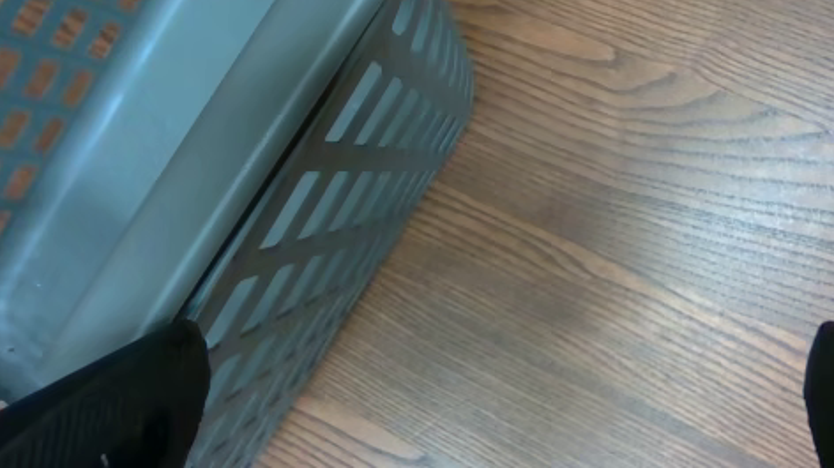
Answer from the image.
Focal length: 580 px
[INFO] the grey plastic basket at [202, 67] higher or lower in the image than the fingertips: Higher.
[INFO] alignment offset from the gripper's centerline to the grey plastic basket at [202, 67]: Left 0.204 m, down 0.049 m.
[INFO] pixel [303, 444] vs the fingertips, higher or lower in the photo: Lower.
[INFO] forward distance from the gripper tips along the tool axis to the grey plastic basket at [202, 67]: 0.307 m.
